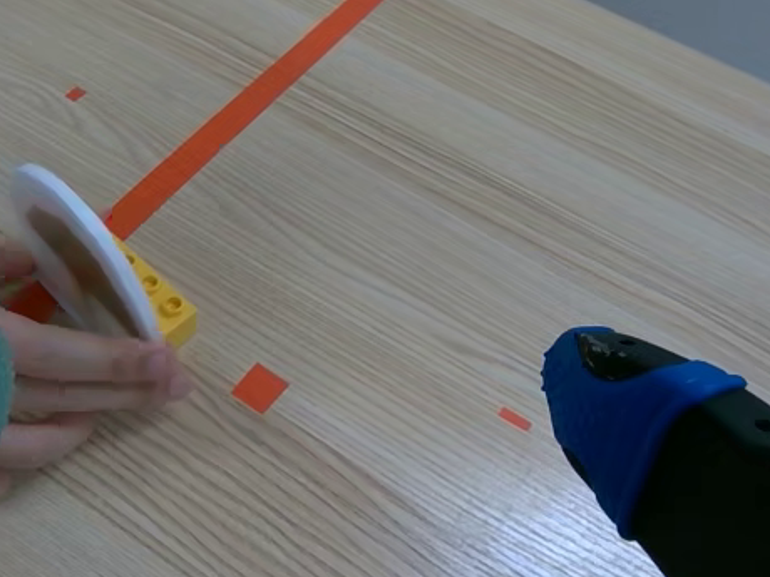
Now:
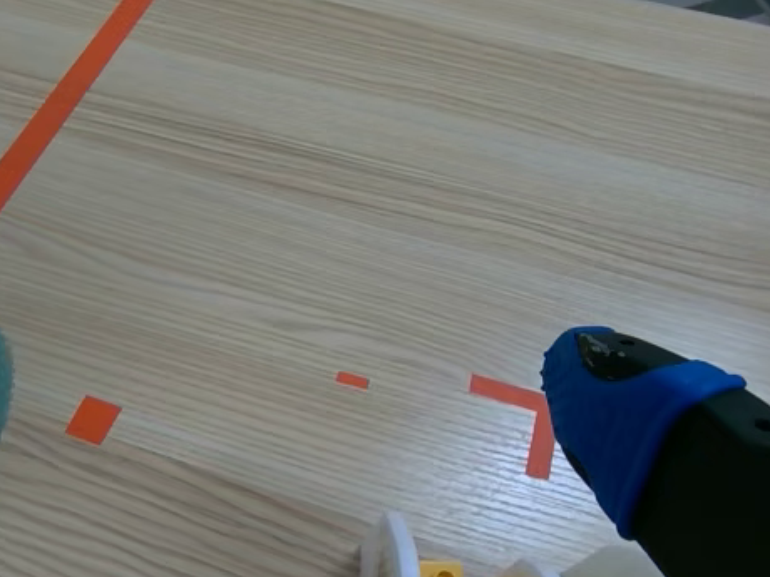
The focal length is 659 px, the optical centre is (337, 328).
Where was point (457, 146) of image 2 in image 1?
[648, 219]
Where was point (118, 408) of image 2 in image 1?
[285, 384]
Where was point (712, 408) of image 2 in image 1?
on the gripper
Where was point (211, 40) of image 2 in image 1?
[427, 57]
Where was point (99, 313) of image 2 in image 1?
[282, 288]
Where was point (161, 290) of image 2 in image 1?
[344, 281]
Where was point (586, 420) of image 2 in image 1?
on the gripper
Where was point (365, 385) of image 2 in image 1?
[525, 427]
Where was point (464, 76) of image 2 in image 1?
[664, 152]
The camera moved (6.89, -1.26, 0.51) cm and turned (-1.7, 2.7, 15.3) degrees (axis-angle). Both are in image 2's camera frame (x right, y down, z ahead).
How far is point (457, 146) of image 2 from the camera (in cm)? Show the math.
Match in image 1: (648, 219)
Lens distortion: small
With the camera's turn undone = (648, 219) rotated by (1.7, -2.7, -15.3) degrees = (572, 128)
Shift in x = 572 - 457 = 115 px
Pixels from centre = 572 - 337 = 235 px
Depth = (focal length * move right - pixels from centre * move ahead) / shift = (659 * 6.89 - 235 * 0.51) / 115 = (4540.51 - 119.85) / 115 = 4420.66 / 115 = 38.4 cm
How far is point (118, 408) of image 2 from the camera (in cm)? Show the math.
Match in image 1: (285, 384)
Lens distortion: small
With the camera's turn undone = (285, 384) rotated by (1.7, -2.7, -15.3) degrees = (268, 381)
Shift in x = 268 - 118 = 150 px
Pixels from centre = 268 - 337 = -69 px
Depth = (focal length * move right - pixels from centre * move ahead) / shift = (659 * 6.89 - (-69) * 0.51) / 150 = (4540.51 - (-35.19)) / 150 = 4575.7 / 150 = 30.5 cm
